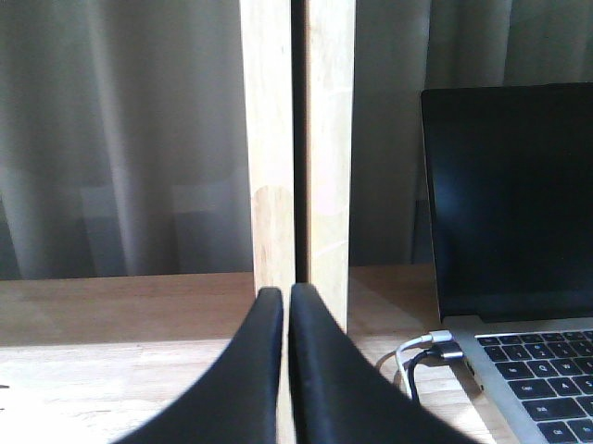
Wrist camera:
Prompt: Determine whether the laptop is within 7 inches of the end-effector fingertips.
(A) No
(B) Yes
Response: A

